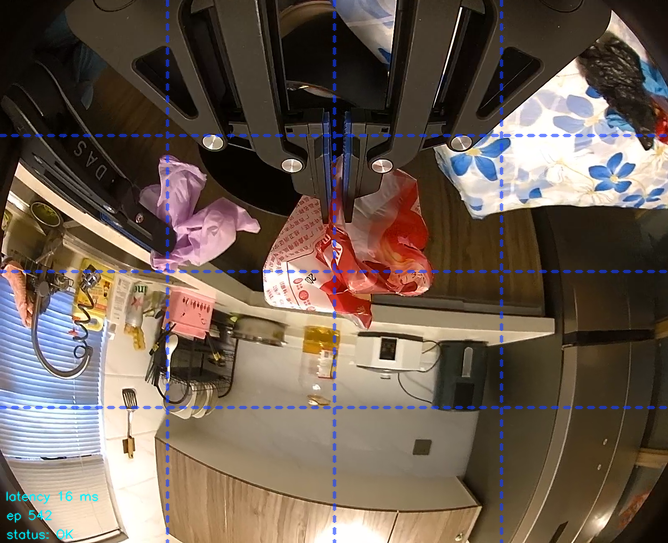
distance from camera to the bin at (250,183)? Its depth is about 33 centimeters.
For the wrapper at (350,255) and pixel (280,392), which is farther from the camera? Pixel (280,392) sits farther back.
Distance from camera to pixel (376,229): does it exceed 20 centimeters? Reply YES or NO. NO
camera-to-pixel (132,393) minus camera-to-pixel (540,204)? It's 43 centimeters deeper.
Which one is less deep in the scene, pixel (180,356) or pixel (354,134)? pixel (354,134)
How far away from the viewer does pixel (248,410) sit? 117 centimeters or so.
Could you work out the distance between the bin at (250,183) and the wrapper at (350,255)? I get 28 centimeters.
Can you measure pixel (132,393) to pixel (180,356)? Around 32 centimeters, point to point.
